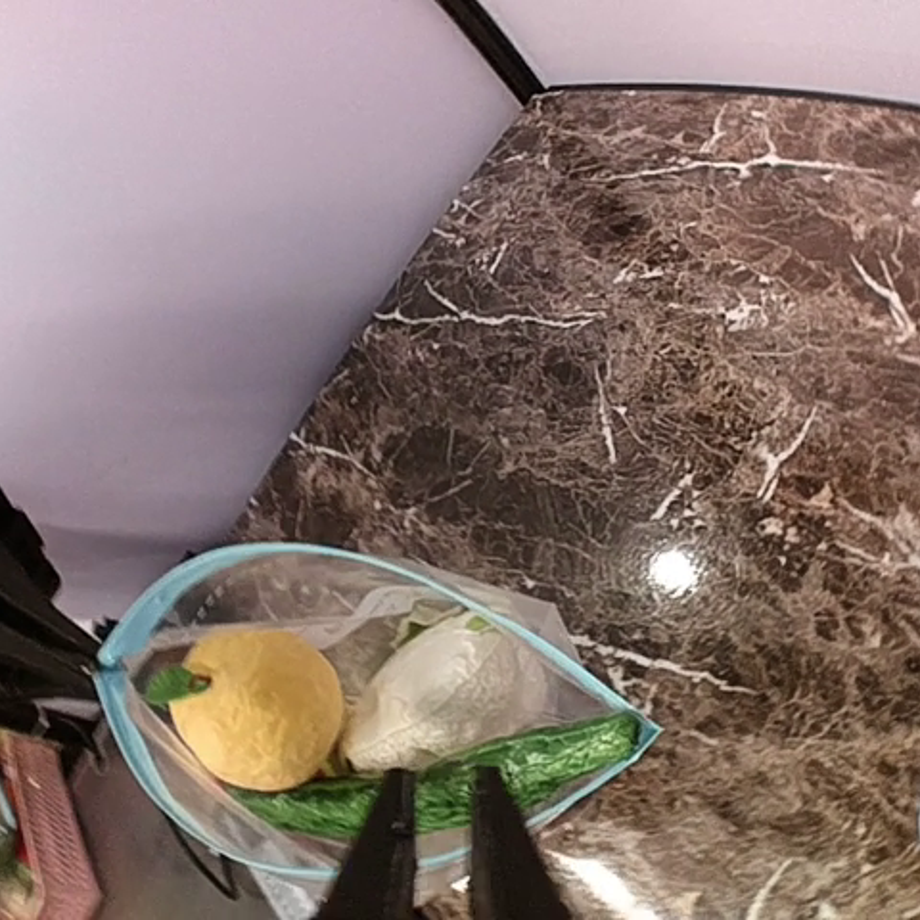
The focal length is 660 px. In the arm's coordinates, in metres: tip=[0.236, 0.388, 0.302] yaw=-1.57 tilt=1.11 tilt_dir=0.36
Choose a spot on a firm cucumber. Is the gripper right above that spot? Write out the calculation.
Firm cucumber: at (539, 761)
Going straight down, the gripper lands at: (761, 789)
Gap right in the image ≈ -0.035 m
Gap up in the image ≈ 0.014 m
Image right, in the arm's axes = (cos(yaw), sin(yaw)) = (cos(-1.57), sin(-1.57)) = (0.001, -1.000)
Image up, in the arm's axes = (-sin(yaw), cos(yaw)) = (1.000, 0.001)
Move = gap right * image right + gap up * image up = -0.035 * (0.001, -1.000) + 0.014 * (1.000, 0.001) = (0.014, 0.035) m
New position = tip + move = (0.236, 0.388) + (0.014, 0.035) = (0.250, 0.423) m
Length of the move = sqrt(0.014^2 + 0.035^2) = 0.038 m
Lined up (within 0.02 m)? 0.038 >= 0.02, so no
